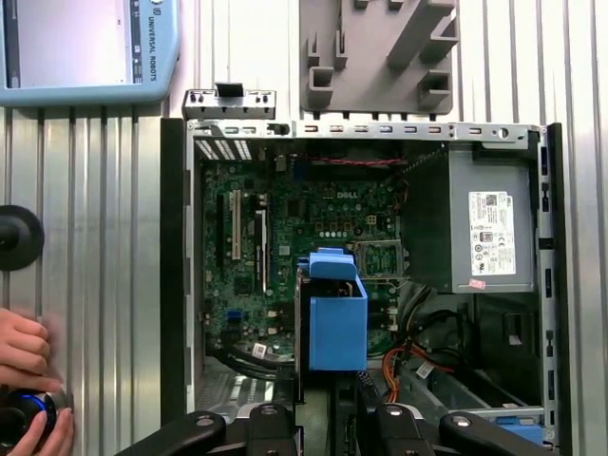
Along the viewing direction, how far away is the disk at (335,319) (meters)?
around 0.129 meters
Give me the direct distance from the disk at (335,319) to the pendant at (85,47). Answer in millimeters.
around 507 millimeters
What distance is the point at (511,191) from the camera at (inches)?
around 13.8 inches
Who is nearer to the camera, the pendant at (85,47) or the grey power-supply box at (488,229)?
the grey power-supply box
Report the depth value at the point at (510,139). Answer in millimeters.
around 336 millimeters
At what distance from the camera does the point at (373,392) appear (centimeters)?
around 13.0 centimeters
